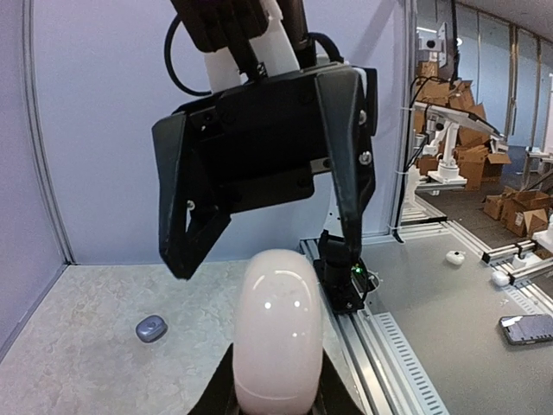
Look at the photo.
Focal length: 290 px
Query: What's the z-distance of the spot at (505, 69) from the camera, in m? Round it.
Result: 3.50
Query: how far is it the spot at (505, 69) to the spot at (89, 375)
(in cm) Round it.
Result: 581
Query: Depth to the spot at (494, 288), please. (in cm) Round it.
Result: 58
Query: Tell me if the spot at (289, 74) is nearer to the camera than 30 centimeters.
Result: Yes.
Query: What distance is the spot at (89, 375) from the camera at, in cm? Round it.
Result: 40
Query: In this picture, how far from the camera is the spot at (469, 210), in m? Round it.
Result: 2.85
